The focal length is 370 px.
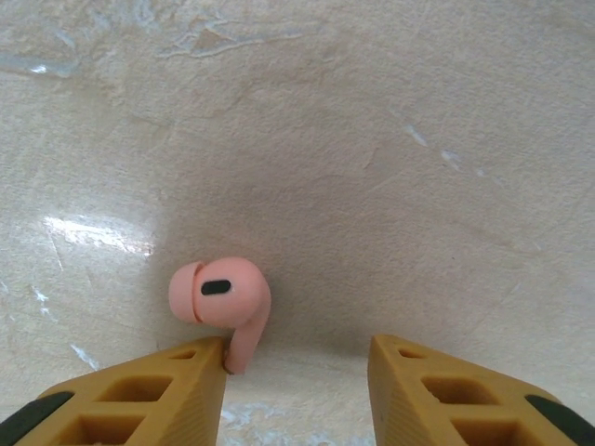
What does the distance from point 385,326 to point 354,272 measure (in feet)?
0.06

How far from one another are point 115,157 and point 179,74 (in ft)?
0.07

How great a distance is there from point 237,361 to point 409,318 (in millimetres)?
45

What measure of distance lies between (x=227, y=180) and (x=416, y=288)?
5.3 cm

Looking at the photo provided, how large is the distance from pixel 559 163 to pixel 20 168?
0.12m

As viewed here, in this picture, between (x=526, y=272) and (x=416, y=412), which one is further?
(x=526, y=272)

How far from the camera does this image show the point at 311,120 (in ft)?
0.25

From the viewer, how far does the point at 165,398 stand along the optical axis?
63 mm

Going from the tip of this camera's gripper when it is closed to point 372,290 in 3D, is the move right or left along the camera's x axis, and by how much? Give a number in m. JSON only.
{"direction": "right", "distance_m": 0.018}

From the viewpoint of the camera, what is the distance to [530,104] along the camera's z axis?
77 millimetres

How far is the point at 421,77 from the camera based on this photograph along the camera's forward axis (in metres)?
0.07

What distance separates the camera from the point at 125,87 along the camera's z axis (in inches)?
2.85

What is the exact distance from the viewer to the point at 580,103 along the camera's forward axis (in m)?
0.08

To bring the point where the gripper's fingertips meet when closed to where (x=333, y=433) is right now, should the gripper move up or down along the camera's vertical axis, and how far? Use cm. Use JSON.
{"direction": "down", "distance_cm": 2.9}

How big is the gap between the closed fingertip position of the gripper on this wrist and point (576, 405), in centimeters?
8.6

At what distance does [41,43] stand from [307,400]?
105 mm

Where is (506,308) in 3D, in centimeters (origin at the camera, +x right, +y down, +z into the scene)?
(5.5, 2.3, 9.5)

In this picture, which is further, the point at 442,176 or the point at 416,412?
the point at 442,176

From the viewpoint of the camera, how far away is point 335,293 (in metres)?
0.09

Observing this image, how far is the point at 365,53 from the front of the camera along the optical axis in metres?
0.07

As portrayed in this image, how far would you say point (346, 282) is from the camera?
90mm

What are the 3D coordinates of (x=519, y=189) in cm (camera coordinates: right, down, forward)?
(5.1, -0.7, 8.3)

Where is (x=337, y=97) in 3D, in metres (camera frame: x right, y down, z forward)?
(0.009, -0.025, 0.075)

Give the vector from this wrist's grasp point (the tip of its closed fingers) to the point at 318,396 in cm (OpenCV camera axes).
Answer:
(0.6, 1.5, 0.8)

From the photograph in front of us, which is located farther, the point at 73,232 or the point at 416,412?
the point at 73,232
